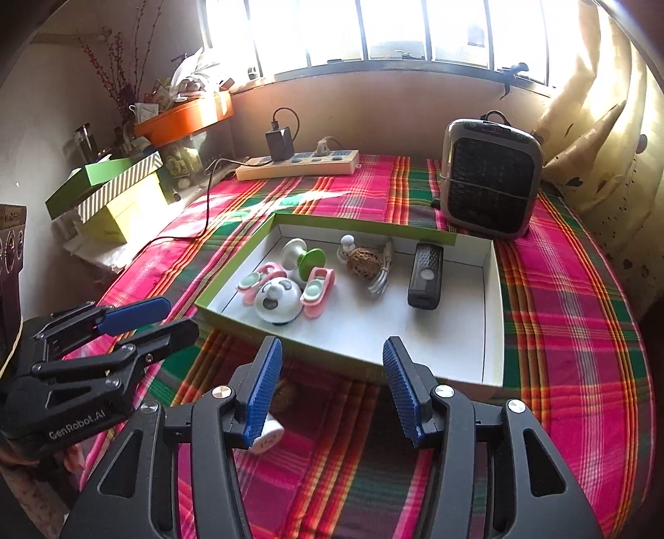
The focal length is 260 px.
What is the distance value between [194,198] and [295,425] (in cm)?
51.8

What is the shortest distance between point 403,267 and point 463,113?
1.396ft

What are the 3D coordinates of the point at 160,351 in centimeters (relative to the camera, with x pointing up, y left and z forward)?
(-3.9, 9.0, 11.0)

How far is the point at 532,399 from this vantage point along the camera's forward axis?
0.430ft

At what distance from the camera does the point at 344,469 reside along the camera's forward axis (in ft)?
0.42

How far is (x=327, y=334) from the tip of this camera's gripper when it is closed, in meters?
0.08

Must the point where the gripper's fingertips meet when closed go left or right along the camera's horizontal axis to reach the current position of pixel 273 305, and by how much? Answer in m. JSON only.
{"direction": "left", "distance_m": 0.049}

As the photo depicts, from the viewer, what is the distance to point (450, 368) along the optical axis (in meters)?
0.17

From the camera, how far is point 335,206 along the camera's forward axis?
34.9 centimetres

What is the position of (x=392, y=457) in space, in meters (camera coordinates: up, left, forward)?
(-0.114, -0.040, 0.130)

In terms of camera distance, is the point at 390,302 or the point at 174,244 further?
the point at 174,244

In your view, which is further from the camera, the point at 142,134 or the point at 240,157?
the point at 240,157

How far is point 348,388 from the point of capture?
170 millimetres

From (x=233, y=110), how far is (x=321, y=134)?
10.70 inches

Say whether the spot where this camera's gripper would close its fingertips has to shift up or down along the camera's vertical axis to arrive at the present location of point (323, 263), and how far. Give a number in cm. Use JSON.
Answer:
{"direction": "up", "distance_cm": 5.1}

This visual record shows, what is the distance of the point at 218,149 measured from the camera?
577mm

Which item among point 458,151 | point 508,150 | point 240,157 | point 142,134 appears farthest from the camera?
point 240,157

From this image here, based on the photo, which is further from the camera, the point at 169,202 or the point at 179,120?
the point at 169,202

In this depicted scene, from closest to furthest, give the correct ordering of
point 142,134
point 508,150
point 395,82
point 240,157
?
point 508,150 → point 395,82 → point 142,134 → point 240,157

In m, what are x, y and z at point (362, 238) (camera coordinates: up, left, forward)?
(0.042, -0.034, 0.266)

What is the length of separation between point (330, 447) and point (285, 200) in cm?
34.6

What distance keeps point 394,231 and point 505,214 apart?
0.13 meters

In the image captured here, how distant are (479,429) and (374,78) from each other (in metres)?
0.60

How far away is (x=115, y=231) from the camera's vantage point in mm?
388

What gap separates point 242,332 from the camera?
0.19m

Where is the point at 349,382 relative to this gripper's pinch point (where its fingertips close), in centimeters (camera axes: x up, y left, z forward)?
(-3.8, -1.3, 4.4)

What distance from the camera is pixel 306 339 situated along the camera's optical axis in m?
0.20
